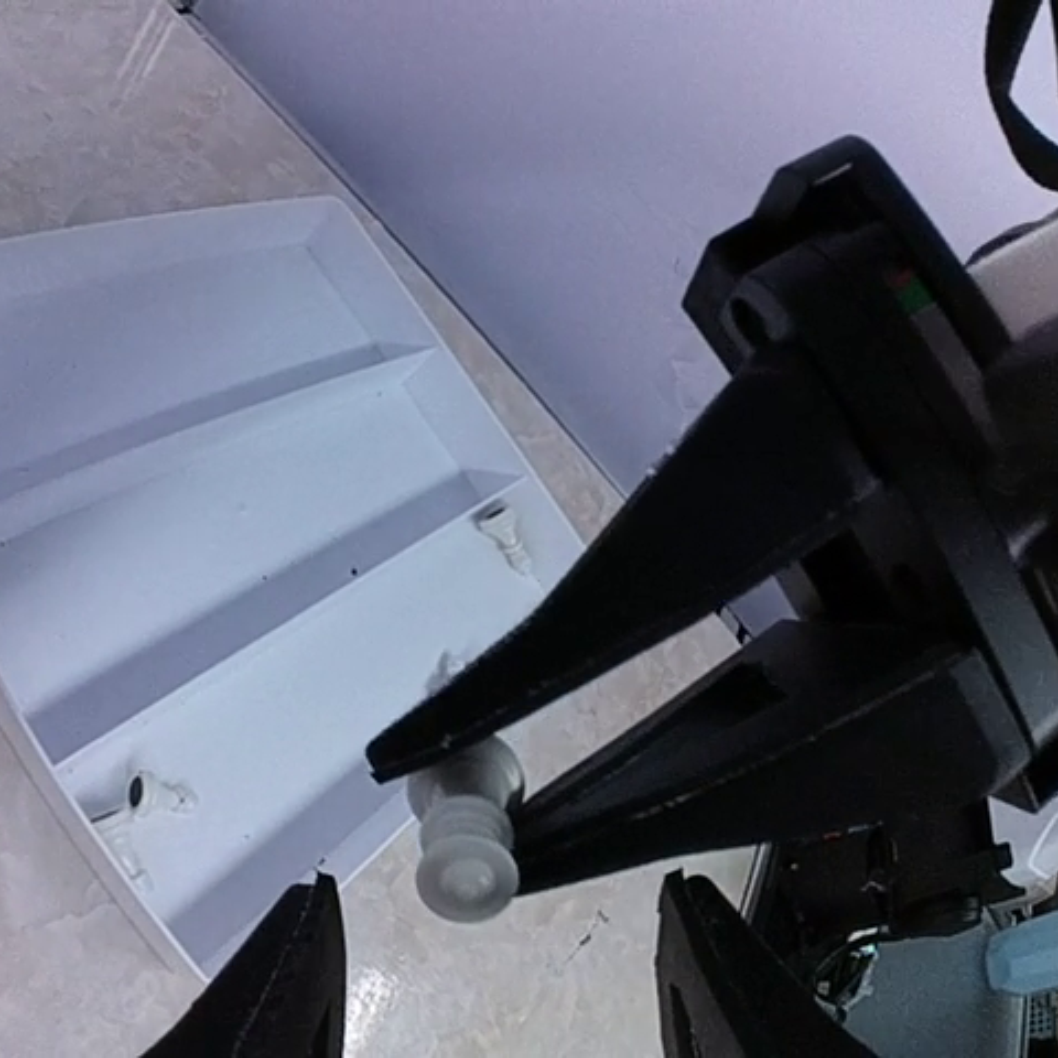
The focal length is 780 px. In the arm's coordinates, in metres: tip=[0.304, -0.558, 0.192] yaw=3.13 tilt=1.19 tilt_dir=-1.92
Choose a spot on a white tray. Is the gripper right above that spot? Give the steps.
White tray: pixel (190, 463)
Where the gripper would land: (174, 949)
Gap right in the image ≈ -0.018 m (as if seen from straight overhead; perspective puts the point's pixel right of the landing spot)
Gap up in the image ≈ 0.186 m
Image right, in the arm's axes = (cos(yaw), sin(yaw)) = (cos(3.13), sin(3.13)) = (-1.000, 0.012)
Image up, in the arm's axes = (-sin(yaw), cos(yaw)) = (-0.012, -1.000)
Move = gap right × image right + gap up × image up = -0.018 × (-1.000, 0.012) + 0.186 × (-0.012, -1.000) = (0.016, -0.186) m
New position = tip + move = (0.304, -0.558) + (0.016, -0.186) = (0.320, -0.744) m
Length of the move = √(0.016² + (-0.186)²) = 0.187 m
Lined up (within 0.02 m)? 0.187 ≥ 0.02, so no
